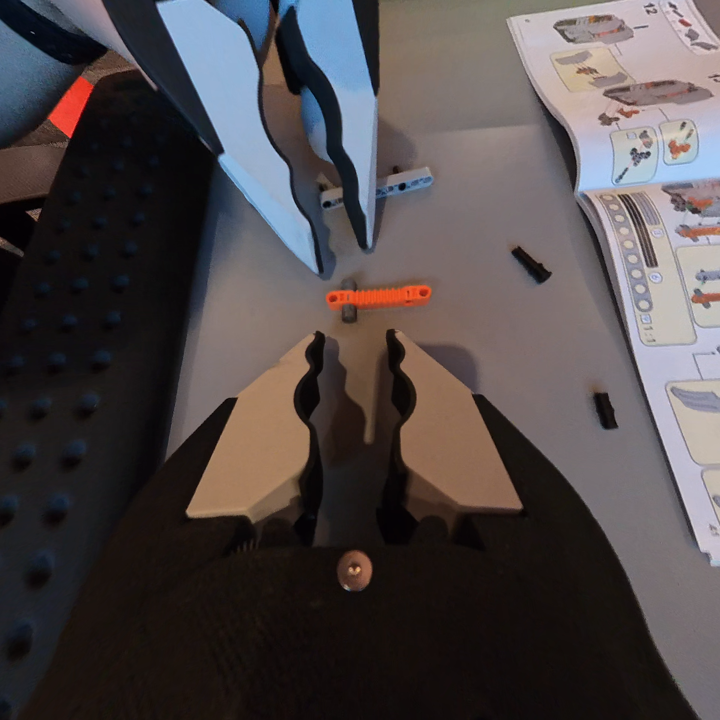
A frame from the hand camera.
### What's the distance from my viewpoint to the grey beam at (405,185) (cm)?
18.8 cm

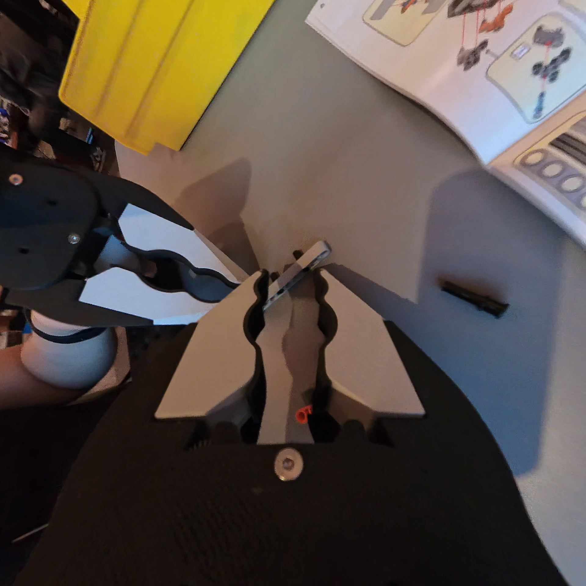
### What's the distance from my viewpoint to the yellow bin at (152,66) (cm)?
20.7 cm

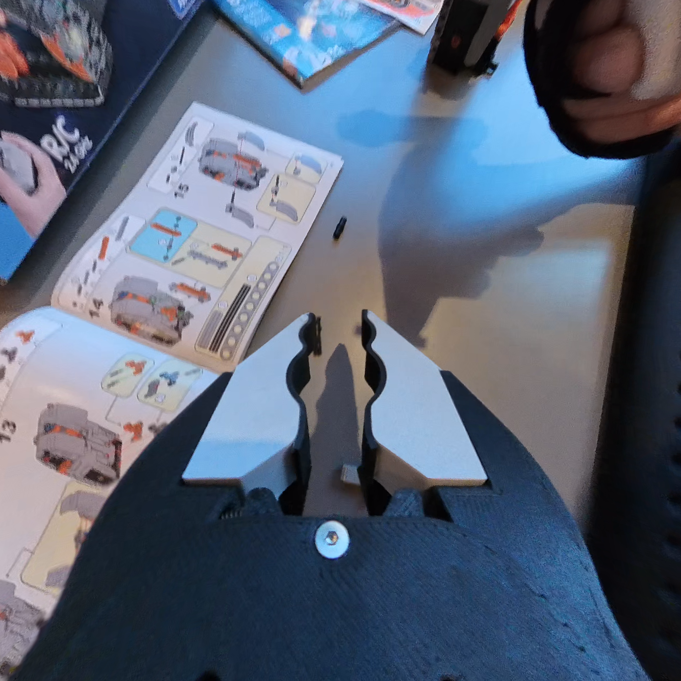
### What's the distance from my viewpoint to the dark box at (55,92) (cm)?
16.1 cm

